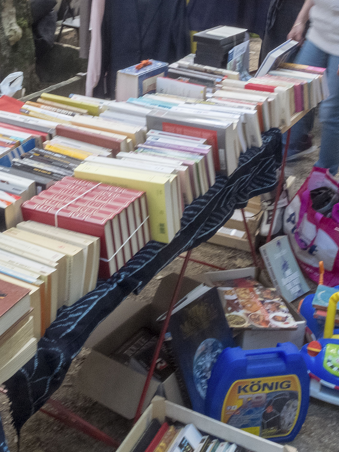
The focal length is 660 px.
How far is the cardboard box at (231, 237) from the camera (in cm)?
371.5
